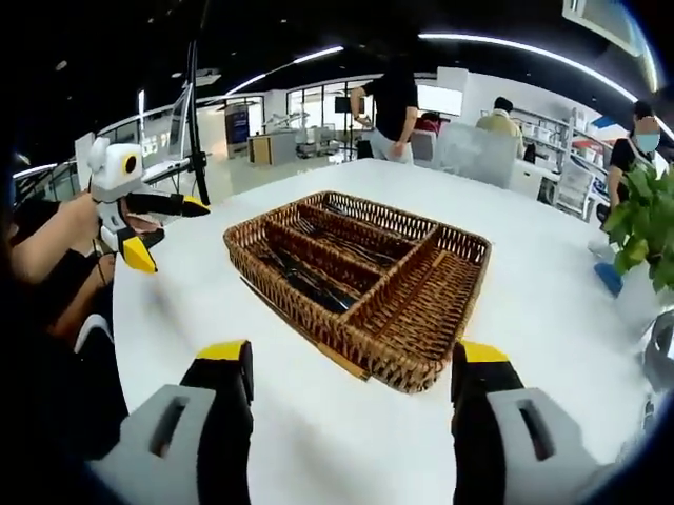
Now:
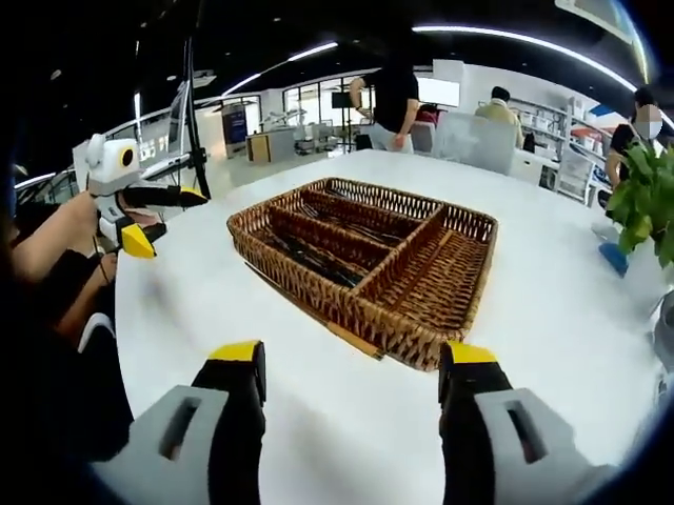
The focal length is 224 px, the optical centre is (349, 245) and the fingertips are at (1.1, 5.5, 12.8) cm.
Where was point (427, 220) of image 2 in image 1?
[420, 242]
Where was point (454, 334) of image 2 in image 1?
[435, 364]
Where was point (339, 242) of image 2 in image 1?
[333, 262]
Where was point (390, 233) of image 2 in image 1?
[384, 252]
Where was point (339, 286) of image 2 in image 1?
[329, 313]
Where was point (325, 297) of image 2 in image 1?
[316, 319]
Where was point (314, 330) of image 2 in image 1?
[305, 349]
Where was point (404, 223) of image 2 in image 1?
[398, 244]
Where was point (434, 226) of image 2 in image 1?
[427, 248]
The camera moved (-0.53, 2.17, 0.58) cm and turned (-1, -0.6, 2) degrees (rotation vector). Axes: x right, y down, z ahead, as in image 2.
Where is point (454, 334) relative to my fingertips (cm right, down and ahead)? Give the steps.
In image 1: (435, 364)
Lens distortion: too large to triangulate
Depth by eye ≈ 13.5 cm
Right of the camera ≈ 7.4 cm
Down from the camera ≈ 6.2 cm
From the fingertips = (right, down, depth) − fingertips = (7.4, 6.2, 13.5) − (1.1, 5.5, 12.8) = (6.3, 0.7, 0.7) cm
Between the fingers? no
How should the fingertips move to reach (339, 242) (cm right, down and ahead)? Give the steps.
In image 1: (333, 262)
Lens distortion: small
Without the rotation = (333, 262) rotated by (1, 0.6, -2) degrees = (336, 259)
Parallax in y = 259 − 242 = 17 px
Pixels from centre = 259 − 245 = 14 px
Depth = (focal length × move down − pixels from centre × move ahead) / parallax = (224 × 2.17 − 14 × 0.58) / 17 = (486.08 − 8.12) / 17 = 477.96 / 17 = 28.1 cm
Right of the camera = (x − centre x) × depth / focal length = (339 − 349) × 28.1 / 224 = -1.3 cm
Down from the camera = (y − centre y) × depth / focal length = (242 − 245) × 28.1 / 224 = -0.4 cm
From the fingertips = (right, down, depth) − fingertips = (-1.3, -0.4, 28.1) − (1.1, 5.5, 12.8) = (-2.4, -5.9, 15.3) cm
Between the fingers? no
